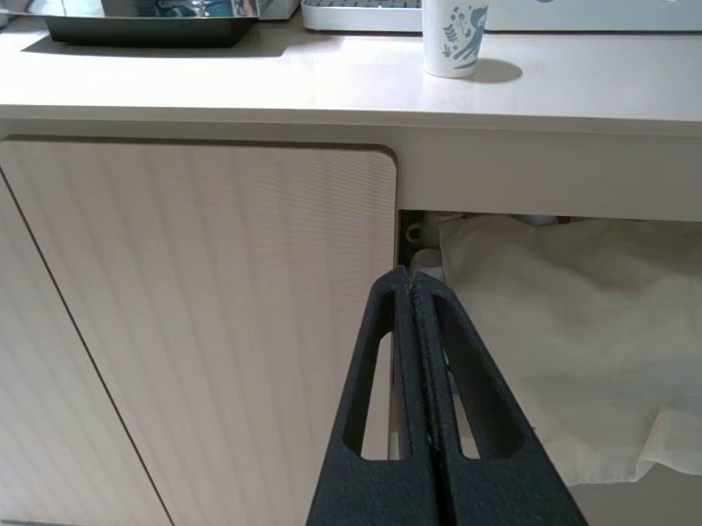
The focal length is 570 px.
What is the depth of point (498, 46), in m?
0.640
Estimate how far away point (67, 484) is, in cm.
102.0
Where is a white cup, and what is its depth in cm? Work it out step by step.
Pixel: (448, 27)
Edge pixels: (423, 36), (483, 36)
Apparent span = 483 − 423 = 60 px
Actual span ≈ 5.7 cm
Distance = focal length × actual span ÷ apparent span = 570 × 5.7 ÷ 60 = 54.1 cm
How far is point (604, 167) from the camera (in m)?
0.528
